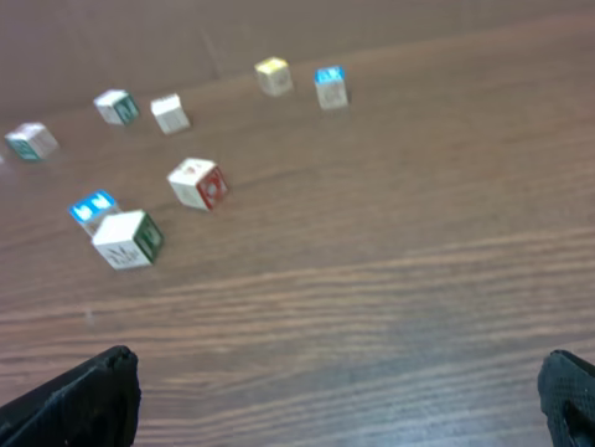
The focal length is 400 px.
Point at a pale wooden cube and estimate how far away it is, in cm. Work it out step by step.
Location: (127, 240)
Opposite edges: (122, 214), (133, 266)
Size in the image = sqrt((133 - 122)^2 + (266 - 214)^2) = 53 px
Physical size: about 4.0 cm
Depth = focal length * physical size / size in the image = 400 * 4.0 / 53 = 30.2 cm
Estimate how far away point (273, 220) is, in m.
0.32
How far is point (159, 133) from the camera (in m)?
0.46
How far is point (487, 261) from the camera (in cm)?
25.1
